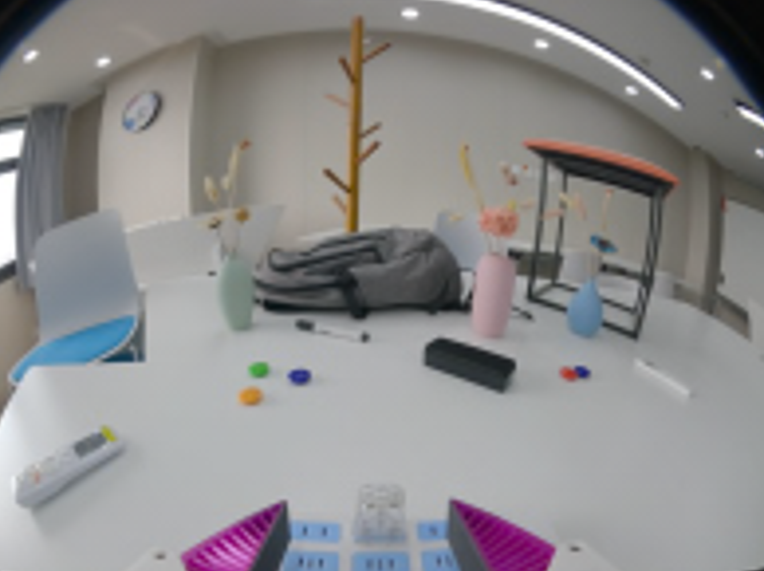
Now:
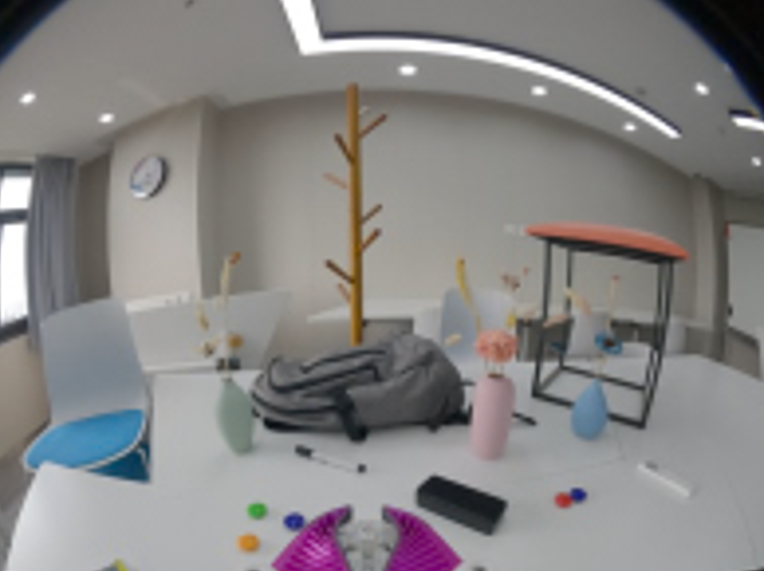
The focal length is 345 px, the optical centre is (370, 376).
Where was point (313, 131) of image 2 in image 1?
[310, 66]
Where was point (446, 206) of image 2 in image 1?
[441, 139]
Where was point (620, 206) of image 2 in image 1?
hidden
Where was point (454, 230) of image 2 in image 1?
[448, 162]
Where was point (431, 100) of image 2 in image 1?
[431, 43]
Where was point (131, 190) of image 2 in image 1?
[123, 126]
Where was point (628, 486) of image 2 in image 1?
[628, 375]
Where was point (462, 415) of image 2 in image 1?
[461, 304]
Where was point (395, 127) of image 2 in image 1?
[393, 65]
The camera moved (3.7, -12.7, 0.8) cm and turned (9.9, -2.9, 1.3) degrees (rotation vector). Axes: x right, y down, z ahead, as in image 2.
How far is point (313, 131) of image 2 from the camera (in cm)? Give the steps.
Match in image 1: (310, 66)
Lens distortion: too large to triangulate
Estimated depth ~ 218.1 cm
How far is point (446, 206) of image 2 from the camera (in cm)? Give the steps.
Match in image 1: (441, 139)
Lens distortion: too large to triangulate
Estimated depth ~ 244.5 cm
